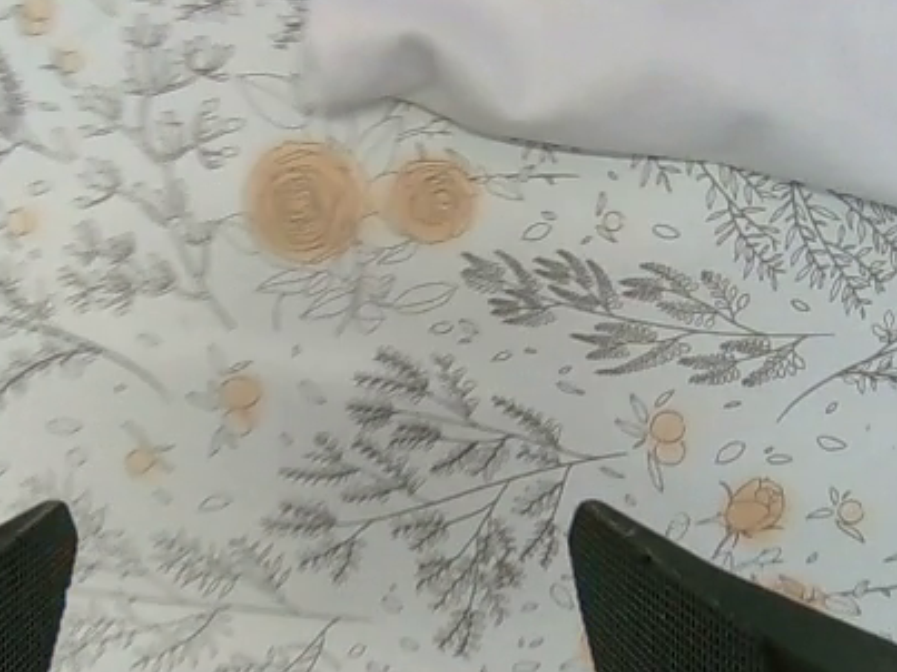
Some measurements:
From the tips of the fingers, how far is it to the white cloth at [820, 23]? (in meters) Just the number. 0.225
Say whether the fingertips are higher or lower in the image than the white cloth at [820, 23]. lower
